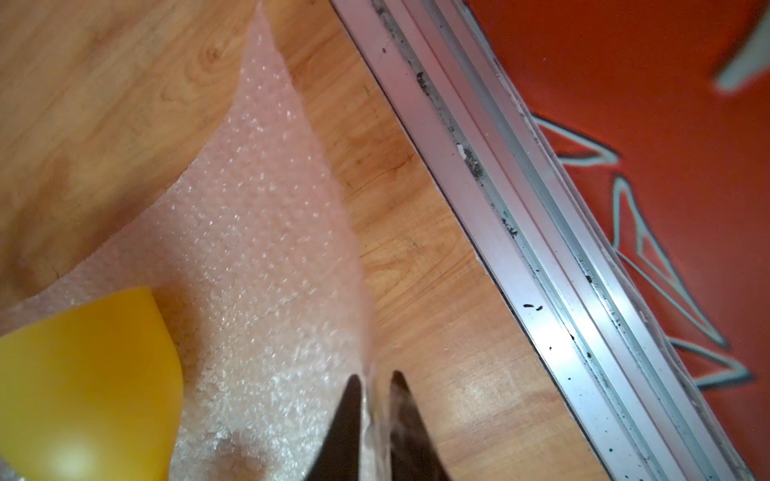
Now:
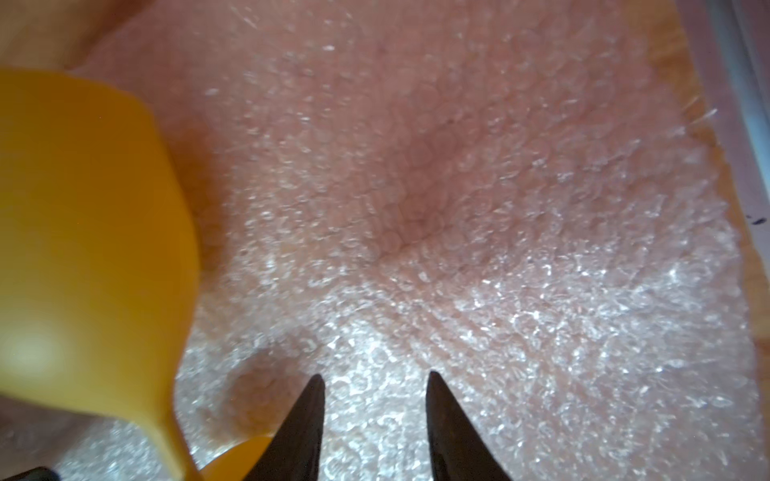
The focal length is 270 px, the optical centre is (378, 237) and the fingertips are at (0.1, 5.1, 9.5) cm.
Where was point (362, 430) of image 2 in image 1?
out of view
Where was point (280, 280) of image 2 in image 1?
[231, 389]
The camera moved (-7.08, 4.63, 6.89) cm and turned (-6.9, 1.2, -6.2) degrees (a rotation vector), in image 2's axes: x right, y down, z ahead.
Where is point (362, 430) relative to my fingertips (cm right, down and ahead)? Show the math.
In image 1: out of view, so can't triangulate
Depth by eye ~ 14.5 cm
Right of the camera ~ -0.8 cm
Down from the camera ~ 9.7 cm
Offset = (right, down, depth) - fingertips = (-0.8, 9.7, 14.5) - (0.1, 5.1, 9.5) = (-0.9, 4.6, 5.0) cm
Would the fingertips close on that exact spot? no
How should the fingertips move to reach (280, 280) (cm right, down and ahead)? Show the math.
In image 1: (231, 389)
Lens distortion: small
Corrected for the turn = (231, 389) rotated by (6.9, -1.2, 6.2) degrees = (219, 334)
Disparity in x = 219 - 280 = -61 px
Pixels from centre = 219 - 378 = -159 px
Depth = (focal length * move right - pixels from centre * move ahead) / disparity = (270 * (-7.08) - (-159) * 6.89) / (-61) = (-1911.6 - (-1095.51)) / (-61) = -816.09 / (-61) = 13.4 cm
Right of the camera = (x - centre x) * depth / focal length = (280 - 378) * 13.4 / 270 = -4.9 cm
Down from the camera = (y - centre y) * depth / focal length = (280 - 237) * 13.4 / 270 = 2.1 cm
Offset = (right, down, depth) - fingertips = (-4.9, 2.1, 13.4) - (0.1, 5.1, 9.5) = (-5.0, -3.0, 3.9) cm
Would the fingertips close on that exact spot? no
